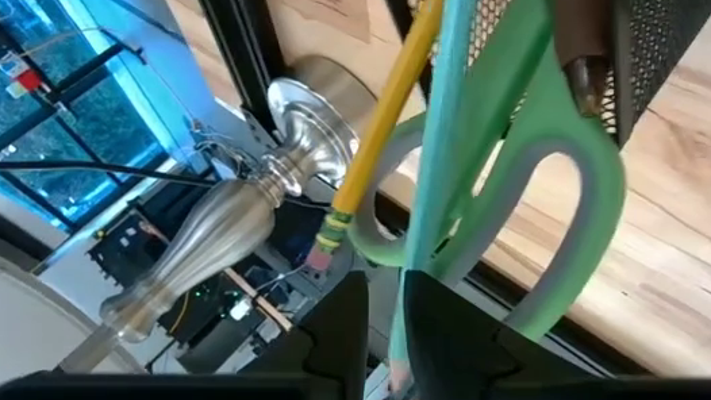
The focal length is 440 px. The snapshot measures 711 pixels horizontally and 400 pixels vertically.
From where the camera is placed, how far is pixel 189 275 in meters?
0.325

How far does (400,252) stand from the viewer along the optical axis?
127 mm

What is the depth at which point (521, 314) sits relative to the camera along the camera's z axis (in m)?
0.099

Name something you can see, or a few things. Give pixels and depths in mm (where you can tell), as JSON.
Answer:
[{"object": "mesh cup", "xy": [669, 37]}, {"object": "teal pen", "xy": [423, 226], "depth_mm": 113}, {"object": "yellow pencil", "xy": [385, 104]}]

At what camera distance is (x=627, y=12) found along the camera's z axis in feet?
0.298

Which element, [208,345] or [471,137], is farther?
[208,345]

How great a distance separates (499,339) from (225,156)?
4277 millimetres

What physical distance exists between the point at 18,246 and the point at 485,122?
511.1 cm

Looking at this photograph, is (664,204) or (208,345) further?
(208,345)

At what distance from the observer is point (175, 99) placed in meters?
4.118

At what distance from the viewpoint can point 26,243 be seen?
4.044 meters

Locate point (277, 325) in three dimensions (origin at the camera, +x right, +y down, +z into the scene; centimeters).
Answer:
(-63.0, 101.4, 349.9)

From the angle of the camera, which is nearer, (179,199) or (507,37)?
(507,37)

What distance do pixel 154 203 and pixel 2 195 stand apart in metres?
1.412

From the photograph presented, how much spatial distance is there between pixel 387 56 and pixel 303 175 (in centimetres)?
12.0

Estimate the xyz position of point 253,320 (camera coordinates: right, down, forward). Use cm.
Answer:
(-84.6, 100.4, 357.4)

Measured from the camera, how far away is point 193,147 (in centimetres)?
443.7

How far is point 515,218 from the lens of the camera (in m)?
0.320
